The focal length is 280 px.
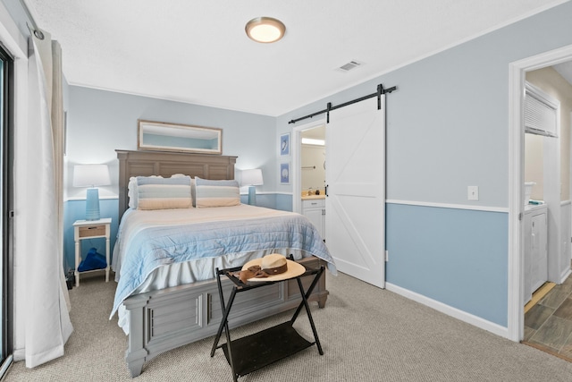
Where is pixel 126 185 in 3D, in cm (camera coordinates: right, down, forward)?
(-217, -7, 378)

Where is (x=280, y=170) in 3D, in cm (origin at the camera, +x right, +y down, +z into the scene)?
(-11, -38, 506)

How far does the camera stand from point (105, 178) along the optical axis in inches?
133

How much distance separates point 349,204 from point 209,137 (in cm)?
248

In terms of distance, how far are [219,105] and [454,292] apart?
3996mm

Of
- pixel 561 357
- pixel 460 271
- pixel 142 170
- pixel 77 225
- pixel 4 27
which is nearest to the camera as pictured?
pixel 4 27

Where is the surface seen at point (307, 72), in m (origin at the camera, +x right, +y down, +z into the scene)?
(0.24, -1.35, 3.15)

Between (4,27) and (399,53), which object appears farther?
(399,53)

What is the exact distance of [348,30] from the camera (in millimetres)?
2287

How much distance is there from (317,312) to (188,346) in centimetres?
112

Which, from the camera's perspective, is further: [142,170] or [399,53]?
[142,170]

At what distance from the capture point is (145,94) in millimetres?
3924

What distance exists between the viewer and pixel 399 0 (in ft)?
6.24

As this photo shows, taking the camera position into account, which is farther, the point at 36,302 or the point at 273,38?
the point at 273,38

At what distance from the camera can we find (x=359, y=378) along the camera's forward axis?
167 centimetres

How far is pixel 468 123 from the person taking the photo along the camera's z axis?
7.84 feet

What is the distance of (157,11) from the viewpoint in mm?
2004

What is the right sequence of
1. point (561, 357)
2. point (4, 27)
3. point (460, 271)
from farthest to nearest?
point (460, 271)
point (561, 357)
point (4, 27)

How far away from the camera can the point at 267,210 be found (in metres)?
3.15

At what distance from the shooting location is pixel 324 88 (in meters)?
3.68

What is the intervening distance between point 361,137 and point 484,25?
148 centimetres

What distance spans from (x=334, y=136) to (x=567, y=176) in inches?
118

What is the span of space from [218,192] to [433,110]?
2649mm
